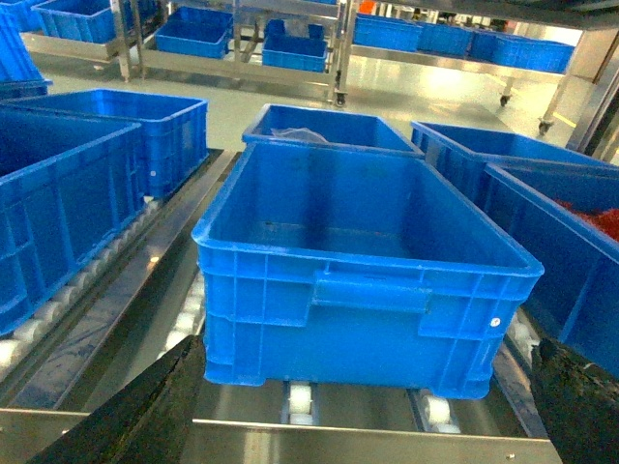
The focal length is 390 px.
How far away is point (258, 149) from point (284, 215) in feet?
0.463

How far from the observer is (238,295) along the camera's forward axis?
1.159 feet

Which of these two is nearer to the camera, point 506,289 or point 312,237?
point 506,289

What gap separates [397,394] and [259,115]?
2.523 ft

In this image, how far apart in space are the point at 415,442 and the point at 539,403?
0.993 feet

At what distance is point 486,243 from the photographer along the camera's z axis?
0.444m

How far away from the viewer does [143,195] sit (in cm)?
78.4

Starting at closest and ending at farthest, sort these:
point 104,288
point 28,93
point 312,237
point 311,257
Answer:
1. point 311,257
2. point 104,288
3. point 312,237
4. point 28,93

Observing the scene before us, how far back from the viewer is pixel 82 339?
0.426m

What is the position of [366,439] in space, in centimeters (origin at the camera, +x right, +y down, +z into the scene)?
(4.4, 17.9, 34.3)

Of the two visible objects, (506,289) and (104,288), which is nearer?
(506,289)

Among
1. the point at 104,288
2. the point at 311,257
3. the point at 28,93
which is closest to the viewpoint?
the point at 311,257

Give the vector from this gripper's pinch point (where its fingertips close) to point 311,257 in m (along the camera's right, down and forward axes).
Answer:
(-0.013, -0.008, 0.219)

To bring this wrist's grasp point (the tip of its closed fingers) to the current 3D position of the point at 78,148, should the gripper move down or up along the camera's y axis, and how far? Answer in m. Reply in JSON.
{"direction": "up", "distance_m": 0.150}

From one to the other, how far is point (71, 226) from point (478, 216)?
0.539m

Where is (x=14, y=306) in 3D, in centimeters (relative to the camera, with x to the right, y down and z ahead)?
(-33.3, 7.5, 42.2)

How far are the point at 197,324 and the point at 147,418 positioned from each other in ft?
1.331

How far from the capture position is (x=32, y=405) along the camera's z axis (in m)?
0.349

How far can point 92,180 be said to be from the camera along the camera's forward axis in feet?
1.889

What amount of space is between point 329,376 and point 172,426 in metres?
0.337

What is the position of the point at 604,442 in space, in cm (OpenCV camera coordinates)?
(5.3, 3.8, 7.1)

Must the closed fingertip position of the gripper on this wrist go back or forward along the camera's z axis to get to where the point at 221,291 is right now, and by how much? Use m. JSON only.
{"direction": "forward", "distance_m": 0.251}

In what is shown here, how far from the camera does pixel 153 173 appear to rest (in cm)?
79.3

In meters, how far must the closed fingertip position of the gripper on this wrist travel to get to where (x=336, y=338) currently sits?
0.286

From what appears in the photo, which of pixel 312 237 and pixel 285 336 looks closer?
pixel 285 336

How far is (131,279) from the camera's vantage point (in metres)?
0.540

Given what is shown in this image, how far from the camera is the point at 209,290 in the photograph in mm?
352
